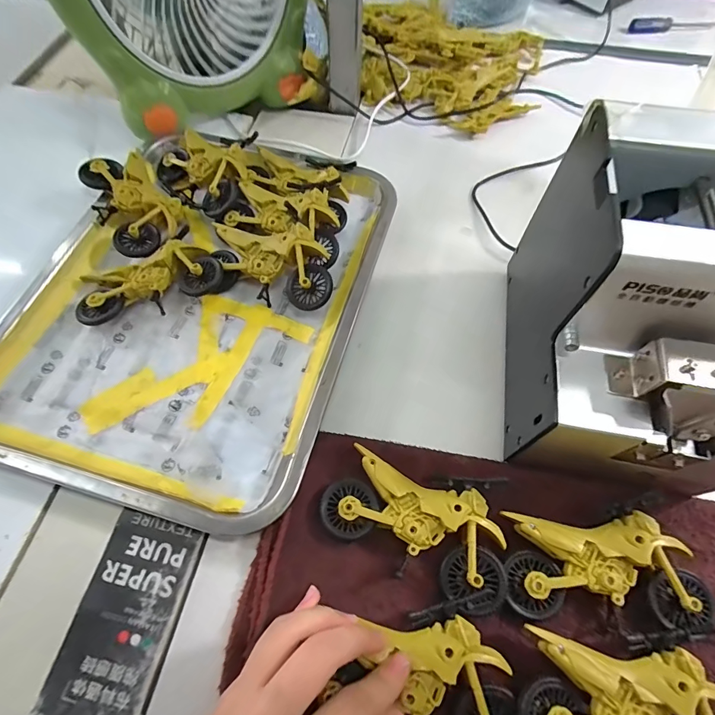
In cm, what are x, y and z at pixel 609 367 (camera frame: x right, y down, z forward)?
(14.3, 0.7, 23.1)

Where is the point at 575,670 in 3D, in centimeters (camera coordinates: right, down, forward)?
(11.5, 16.6, 20.1)

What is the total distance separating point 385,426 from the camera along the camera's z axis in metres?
0.29

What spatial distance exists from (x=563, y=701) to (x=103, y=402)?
1.125ft

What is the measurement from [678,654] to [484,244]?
327mm

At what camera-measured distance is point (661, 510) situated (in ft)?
0.85

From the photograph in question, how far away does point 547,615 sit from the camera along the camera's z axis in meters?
0.22

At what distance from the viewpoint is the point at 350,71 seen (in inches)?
17.71

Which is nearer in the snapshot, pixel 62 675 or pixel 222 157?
pixel 62 675

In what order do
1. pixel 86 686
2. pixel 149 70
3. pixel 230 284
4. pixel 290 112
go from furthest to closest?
pixel 290 112
pixel 149 70
pixel 230 284
pixel 86 686

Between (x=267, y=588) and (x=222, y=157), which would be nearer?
(x=267, y=588)

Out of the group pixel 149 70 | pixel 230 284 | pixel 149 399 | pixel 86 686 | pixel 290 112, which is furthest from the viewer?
pixel 290 112

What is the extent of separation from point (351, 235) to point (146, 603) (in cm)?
32.9

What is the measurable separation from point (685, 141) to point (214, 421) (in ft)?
1.07

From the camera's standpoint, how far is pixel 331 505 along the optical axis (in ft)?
0.82

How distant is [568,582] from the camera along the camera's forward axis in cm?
22.7

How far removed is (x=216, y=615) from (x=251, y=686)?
2.93 inches

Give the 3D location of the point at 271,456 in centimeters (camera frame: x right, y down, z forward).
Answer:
(-6.1, 7.1, 27.2)

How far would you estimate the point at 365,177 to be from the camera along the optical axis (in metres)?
0.40

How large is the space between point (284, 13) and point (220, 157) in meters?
0.18

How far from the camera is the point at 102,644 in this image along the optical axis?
0.701 feet

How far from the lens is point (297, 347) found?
319 mm
